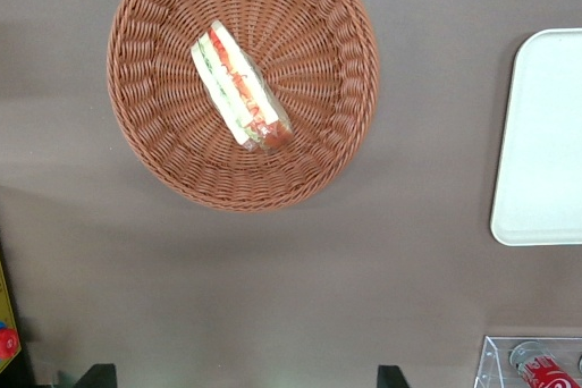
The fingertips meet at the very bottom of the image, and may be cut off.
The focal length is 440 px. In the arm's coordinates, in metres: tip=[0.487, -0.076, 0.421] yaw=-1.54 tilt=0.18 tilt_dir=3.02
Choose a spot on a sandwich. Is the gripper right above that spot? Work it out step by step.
Sandwich: at (239, 89)
Where the gripper would land: (280, 160)
Offset right in the picture ≈ -0.037 m
Offset up in the picture ≈ 0.088 m
Picture right, in the arm's axes = (cos(yaw), sin(yaw)) = (cos(-1.54), sin(-1.54)) = (0.031, -1.000)
Picture up, in the arm's axes = (-sin(yaw), cos(yaw)) = (1.000, 0.031)
Move = offset right × picture right + offset up × picture up = -0.037 × (0.031, -1.000) + 0.088 × (1.000, 0.031) = (0.087, 0.040) m
Target = tip + move = (0.487, -0.076) + (0.087, 0.040) = (0.574, -0.036) m
Distance to move = √(0.087² + 0.040²) = 0.096 m
Lined up (within 0.02 m)? 0.096 ≥ 0.02, so no
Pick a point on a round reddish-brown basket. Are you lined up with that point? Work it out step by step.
Round reddish-brown basket: at (155, 121)
Where the gripper would land: (280, 160)
Offset right in the picture ≈ -0.149 m
Offset up in the picture ≈ 0.050 m
Picture right, in the arm's axes = (cos(yaw), sin(yaw)) = (cos(-1.54), sin(-1.54)) = (0.031, -1.000)
Picture up, in the arm's axes = (-sin(yaw), cos(yaw)) = (1.000, 0.031)
Move = offset right × picture right + offset up × picture up = -0.149 × (0.031, -1.000) + 0.050 × (1.000, 0.031) = (0.045, 0.151) m
Target = tip + move = (0.487, -0.076) + (0.045, 0.151) = (0.532, 0.075) m
Distance to move = √(0.045² + 0.151²) = 0.158 m
Lined up (within 0.02 m)? 0.158 ≥ 0.02, so no
